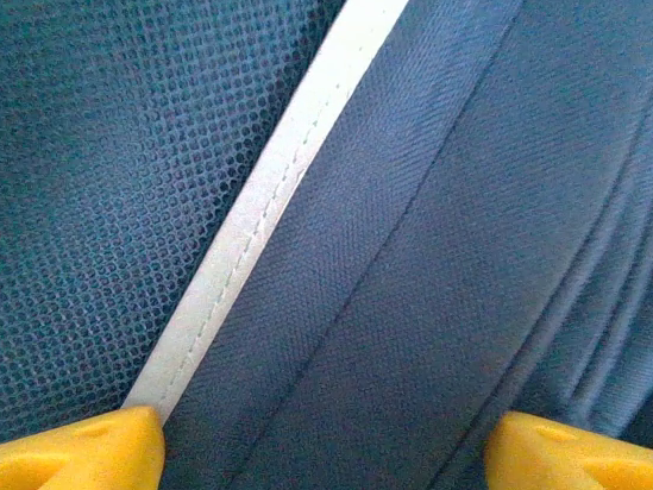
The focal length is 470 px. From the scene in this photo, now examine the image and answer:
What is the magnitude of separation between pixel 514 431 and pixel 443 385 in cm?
1.6

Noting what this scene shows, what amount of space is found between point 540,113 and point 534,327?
0.141ft

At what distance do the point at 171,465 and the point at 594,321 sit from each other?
0.09 meters

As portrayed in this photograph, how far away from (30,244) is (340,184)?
2.29 inches

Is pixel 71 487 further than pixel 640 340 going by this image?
No

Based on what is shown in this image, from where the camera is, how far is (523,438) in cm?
7.8

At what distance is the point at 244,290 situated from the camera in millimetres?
92

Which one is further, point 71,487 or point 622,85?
point 622,85

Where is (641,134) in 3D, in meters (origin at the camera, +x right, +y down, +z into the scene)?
(0.062, -0.022, 0.093)

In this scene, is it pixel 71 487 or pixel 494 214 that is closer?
pixel 71 487

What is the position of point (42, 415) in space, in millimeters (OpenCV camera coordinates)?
(-55, 33, 87)

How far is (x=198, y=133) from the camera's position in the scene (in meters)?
0.09

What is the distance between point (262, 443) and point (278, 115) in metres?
0.07

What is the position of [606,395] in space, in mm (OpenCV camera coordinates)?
(62, 34, 103)

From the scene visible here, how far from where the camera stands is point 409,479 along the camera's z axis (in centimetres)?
9.5

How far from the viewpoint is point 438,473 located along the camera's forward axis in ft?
0.31

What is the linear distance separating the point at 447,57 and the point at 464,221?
0.03 metres

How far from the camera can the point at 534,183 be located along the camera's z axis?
0.09m

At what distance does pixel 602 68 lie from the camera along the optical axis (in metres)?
0.09

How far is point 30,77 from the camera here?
0.08m

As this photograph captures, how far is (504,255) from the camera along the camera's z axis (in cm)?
9.4
